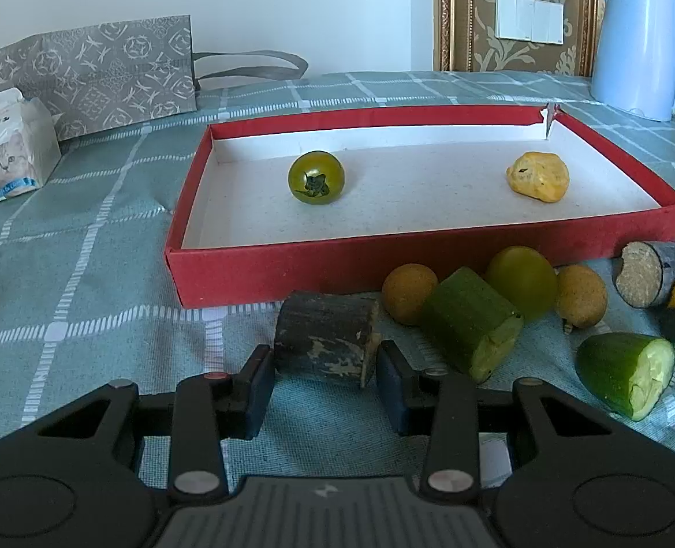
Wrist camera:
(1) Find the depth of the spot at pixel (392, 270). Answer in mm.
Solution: 201 mm.
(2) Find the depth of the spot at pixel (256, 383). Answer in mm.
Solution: 114 mm.
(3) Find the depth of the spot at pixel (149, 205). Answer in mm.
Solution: 286 mm.
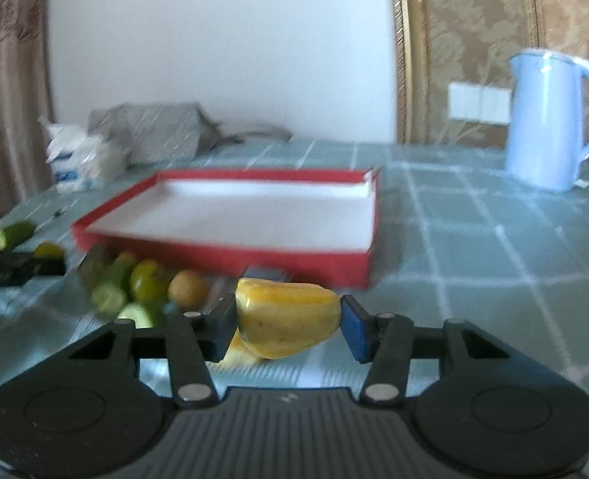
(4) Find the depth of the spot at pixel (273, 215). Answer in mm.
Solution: 368 mm.
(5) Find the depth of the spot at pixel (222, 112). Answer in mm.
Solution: 868 mm.
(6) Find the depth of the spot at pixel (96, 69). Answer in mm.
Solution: 851 mm.
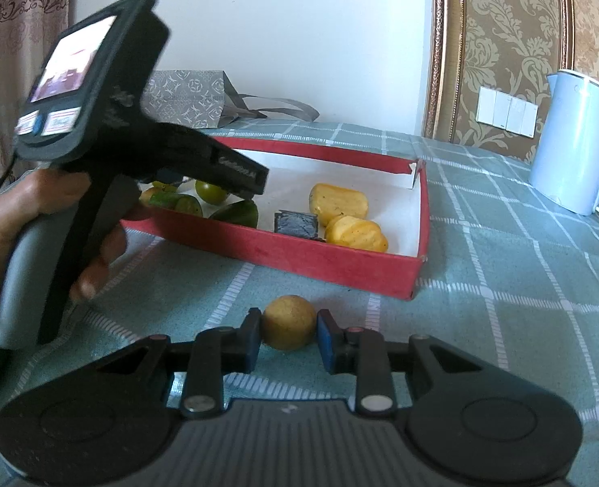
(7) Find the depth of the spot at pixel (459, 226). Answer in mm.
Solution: 281 mm.
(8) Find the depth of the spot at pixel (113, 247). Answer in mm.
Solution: 144 mm.
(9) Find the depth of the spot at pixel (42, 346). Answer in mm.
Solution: 134 mm.
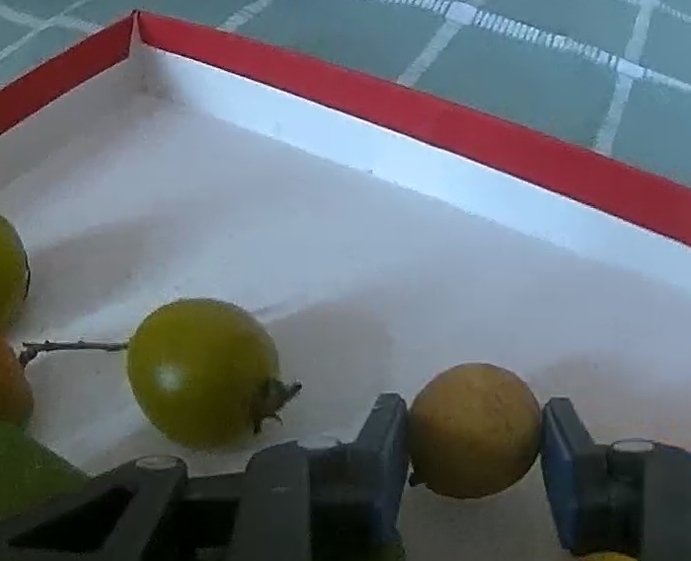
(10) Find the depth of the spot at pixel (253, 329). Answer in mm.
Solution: 168 mm.
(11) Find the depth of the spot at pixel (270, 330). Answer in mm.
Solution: 207 mm.
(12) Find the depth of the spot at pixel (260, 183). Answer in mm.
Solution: 250 mm.
